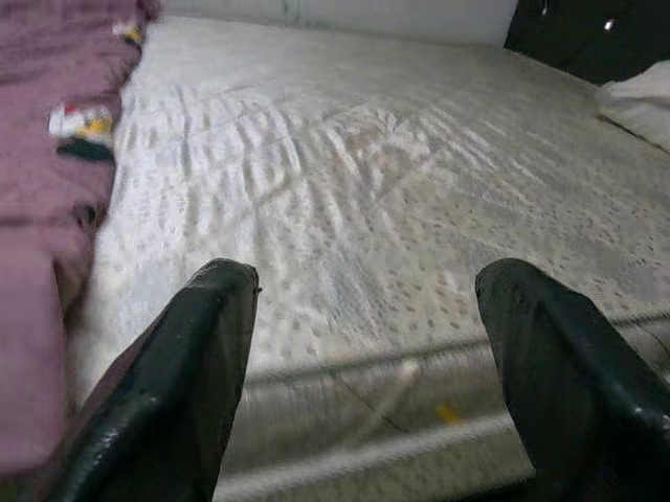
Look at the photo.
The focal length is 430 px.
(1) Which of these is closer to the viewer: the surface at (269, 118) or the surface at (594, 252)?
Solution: the surface at (594, 252)
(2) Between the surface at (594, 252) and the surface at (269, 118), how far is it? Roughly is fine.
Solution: 47 centimetres
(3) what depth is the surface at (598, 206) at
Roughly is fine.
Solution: 56 centimetres
